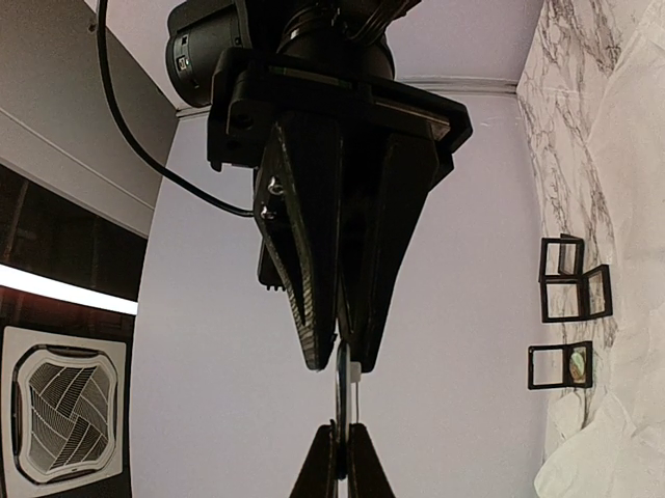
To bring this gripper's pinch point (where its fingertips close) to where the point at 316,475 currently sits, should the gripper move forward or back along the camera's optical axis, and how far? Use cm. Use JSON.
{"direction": "back", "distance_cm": 2.7}

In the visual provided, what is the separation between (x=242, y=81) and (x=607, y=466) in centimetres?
52.5

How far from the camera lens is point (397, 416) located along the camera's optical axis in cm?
62.0

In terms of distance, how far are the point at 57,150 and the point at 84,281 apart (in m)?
0.937

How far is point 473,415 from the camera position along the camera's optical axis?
59.2 cm

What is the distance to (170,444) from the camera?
2.219ft

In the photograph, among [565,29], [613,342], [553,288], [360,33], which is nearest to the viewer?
[360,33]

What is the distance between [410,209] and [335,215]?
2.7 centimetres

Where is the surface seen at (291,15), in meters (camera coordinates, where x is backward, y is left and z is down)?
(-0.151, 0.025, -0.124)

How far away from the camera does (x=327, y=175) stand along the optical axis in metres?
0.101

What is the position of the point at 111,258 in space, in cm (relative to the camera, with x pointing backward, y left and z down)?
(-216.0, 163.8, 2.3)

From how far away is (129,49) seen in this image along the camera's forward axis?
665 millimetres

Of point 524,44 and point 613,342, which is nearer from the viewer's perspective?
point 613,342

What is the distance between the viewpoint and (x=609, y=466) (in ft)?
0.958

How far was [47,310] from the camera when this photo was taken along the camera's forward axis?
1529 mm

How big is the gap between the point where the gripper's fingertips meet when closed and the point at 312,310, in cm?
3.9

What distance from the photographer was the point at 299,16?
0.144 meters

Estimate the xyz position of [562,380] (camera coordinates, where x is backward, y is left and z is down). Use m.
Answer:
(-0.463, -0.360, 0.201)

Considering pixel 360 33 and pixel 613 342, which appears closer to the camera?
pixel 360 33

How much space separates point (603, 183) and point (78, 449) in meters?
2.497

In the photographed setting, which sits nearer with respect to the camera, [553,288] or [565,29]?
[565,29]

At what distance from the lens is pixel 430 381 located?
2.056 ft

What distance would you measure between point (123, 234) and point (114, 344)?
2.732 feet

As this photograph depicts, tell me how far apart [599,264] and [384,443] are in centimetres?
49.0

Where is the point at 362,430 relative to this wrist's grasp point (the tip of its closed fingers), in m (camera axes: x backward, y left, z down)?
(0.007, -0.005, -0.006)

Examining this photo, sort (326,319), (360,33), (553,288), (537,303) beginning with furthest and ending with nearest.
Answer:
1. (537,303)
2. (553,288)
3. (360,33)
4. (326,319)

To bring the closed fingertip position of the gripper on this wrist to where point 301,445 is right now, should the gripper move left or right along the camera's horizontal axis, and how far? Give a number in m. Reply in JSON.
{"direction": "left", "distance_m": 0.078}
